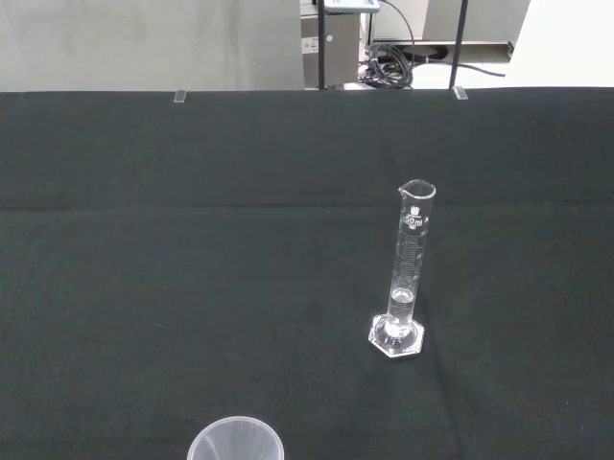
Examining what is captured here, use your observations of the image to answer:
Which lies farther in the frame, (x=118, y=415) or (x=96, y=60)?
(x=96, y=60)

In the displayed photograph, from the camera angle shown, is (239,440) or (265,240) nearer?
(239,440)

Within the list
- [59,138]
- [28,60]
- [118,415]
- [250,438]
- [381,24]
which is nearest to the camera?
[250,438]

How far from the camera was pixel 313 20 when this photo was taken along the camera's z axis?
2134 mm

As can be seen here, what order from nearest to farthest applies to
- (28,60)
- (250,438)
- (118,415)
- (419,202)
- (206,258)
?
(250,438) → (419,202) → (118,415) → (206,258) → (28,60)

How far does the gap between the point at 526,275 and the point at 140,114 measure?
65.6 cm

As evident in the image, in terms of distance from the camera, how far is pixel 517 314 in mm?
657

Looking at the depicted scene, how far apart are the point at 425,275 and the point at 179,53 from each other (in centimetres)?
149.8

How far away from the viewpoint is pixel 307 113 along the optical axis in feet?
3.253

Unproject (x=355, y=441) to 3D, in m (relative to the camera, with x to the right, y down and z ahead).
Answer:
(0.042, 0.193, 0.539)

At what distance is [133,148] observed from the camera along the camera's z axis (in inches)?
35.56

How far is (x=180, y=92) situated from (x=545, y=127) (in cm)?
62.2

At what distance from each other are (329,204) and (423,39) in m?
2.240

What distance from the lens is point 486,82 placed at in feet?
8.682

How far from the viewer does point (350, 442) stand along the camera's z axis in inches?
21.20

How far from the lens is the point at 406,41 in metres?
2.811

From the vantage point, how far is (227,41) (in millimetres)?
1949

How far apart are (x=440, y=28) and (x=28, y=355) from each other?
2589mm

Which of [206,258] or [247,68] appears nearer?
[206,258]

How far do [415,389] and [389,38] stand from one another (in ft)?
8.126

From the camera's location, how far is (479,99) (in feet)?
3.407

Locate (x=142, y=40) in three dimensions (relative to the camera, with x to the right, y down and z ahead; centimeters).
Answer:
(-53.2, -60.7, 188.0)

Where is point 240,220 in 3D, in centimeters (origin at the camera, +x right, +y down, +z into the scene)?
(-9.2, -1.3, 77.6)
